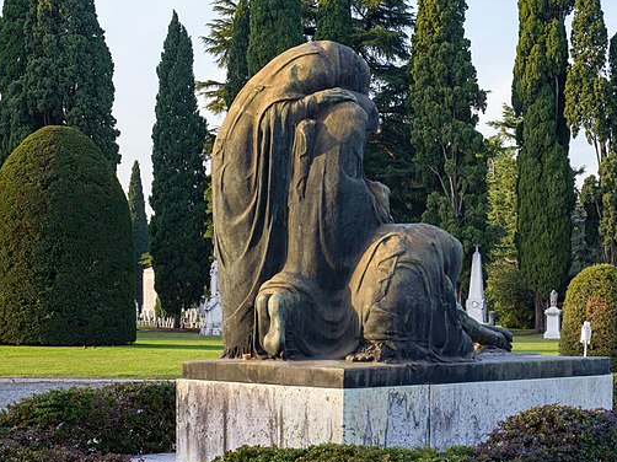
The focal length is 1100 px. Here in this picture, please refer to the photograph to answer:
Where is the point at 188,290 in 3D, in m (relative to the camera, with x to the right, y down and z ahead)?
(-4.77, 2.38, 44.24)

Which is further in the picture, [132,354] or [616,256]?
[616,256]

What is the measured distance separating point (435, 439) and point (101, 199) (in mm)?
22494

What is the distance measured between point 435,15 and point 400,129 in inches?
206

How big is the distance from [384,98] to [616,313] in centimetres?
2602

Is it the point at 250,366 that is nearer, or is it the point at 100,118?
the point at 250,366

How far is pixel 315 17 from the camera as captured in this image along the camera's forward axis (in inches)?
1705

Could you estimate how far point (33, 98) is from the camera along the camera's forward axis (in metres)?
39.8

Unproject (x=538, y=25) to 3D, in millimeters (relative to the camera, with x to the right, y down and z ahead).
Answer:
(8920, -7976, 42235)

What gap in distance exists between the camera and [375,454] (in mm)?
6239

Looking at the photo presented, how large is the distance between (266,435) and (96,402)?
2390 mm

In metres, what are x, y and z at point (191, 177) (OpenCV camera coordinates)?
(-4.67, -2.13, 44.16)

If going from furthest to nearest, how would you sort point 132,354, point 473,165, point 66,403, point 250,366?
point 473,165
point 132,354
point 66,403
point 250,366

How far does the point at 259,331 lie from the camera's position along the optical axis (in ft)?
26.2

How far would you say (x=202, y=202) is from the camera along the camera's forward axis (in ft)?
146

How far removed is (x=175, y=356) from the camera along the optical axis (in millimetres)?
24674

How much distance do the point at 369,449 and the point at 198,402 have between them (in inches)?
84.1

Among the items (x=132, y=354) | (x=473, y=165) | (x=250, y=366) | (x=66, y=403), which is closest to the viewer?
(x=250, y=366)

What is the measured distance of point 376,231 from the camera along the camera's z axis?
8.19 meters

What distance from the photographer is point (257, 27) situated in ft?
128

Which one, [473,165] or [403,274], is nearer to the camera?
[403,274]

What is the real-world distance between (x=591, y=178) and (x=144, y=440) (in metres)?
35.0

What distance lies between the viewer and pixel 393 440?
7333 millimetres
